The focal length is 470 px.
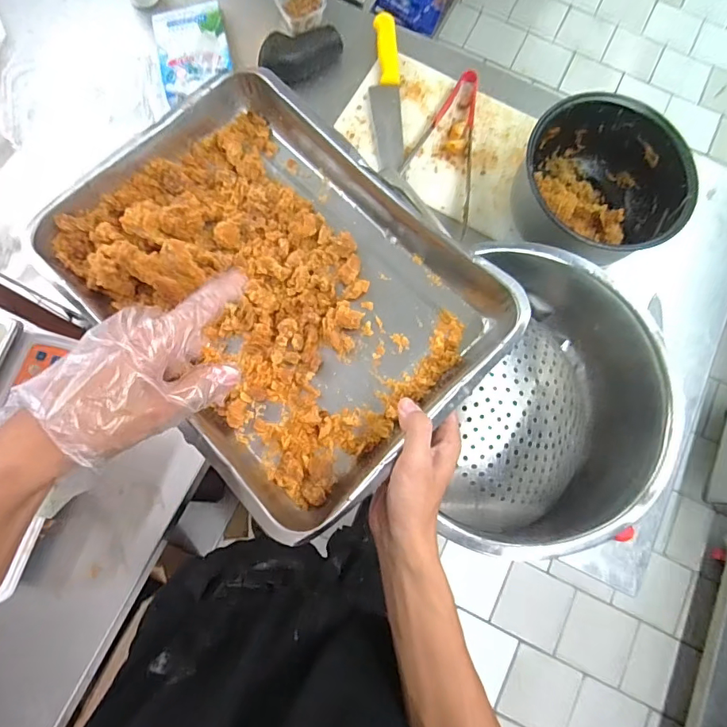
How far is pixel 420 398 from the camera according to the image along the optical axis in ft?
1.349

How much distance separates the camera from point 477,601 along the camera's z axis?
1448 millimetres

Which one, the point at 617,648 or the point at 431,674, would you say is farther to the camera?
the point at 617,648

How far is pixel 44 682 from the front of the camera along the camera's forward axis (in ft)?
1.931

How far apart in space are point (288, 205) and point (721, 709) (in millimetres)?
1568

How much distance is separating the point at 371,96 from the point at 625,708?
1693mm

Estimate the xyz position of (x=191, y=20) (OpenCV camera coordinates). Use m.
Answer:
(-0.295, -0.589, 0.812)

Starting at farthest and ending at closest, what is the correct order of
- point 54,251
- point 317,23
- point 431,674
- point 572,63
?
point 572,63 → point 317,23 → point 54,251 → point 431,674

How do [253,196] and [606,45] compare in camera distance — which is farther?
[606,45]

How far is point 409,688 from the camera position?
1.245 ft

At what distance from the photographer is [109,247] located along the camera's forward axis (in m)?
0.439

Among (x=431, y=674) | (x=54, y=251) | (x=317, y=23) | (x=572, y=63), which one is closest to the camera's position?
(x=431, y=674)

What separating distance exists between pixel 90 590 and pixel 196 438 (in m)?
0.401

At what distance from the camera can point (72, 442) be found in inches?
10.53

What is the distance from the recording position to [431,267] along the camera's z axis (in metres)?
0.448

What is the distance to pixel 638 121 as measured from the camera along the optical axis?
692 mm

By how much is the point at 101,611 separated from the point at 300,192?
574mm

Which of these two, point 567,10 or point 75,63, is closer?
point 75,63

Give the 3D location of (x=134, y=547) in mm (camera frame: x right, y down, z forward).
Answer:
(-301, 241, 622)

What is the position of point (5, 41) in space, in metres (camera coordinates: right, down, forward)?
(-0.608, -0.546, 0.803)

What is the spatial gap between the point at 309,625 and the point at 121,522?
0.371 metres

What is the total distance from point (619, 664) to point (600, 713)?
5.57 inches

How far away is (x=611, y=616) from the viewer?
139.3cm
